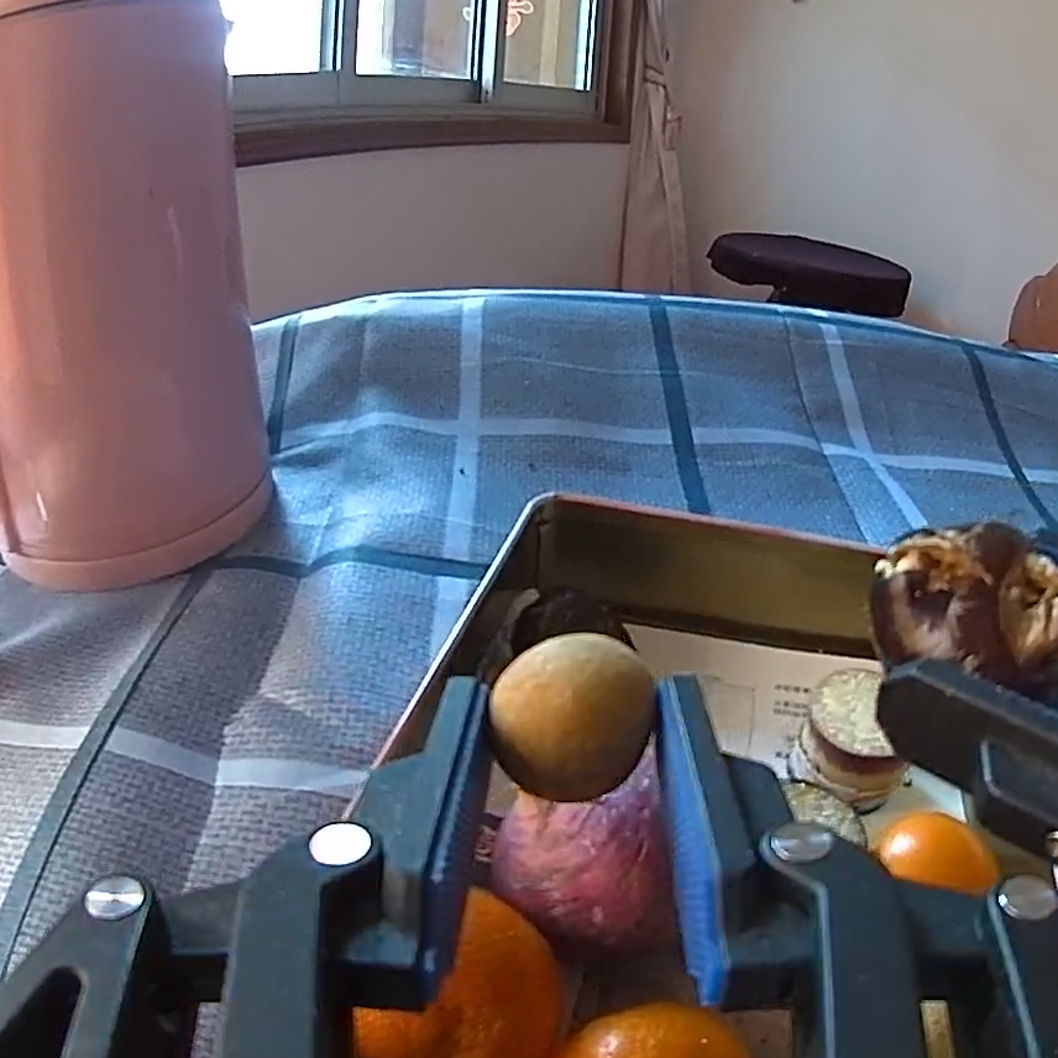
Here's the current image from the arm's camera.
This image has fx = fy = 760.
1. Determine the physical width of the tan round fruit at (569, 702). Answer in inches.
Approximately 1.0 in.
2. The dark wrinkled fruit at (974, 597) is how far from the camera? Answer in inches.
4.2 in or so.
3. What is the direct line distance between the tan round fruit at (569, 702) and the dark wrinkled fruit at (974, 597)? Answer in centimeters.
It's about 6.6 cm.
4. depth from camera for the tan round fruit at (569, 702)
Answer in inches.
About 4.2 in from the camera.
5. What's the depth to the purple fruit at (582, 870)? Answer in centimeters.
Somewhere near 12.9 cm.
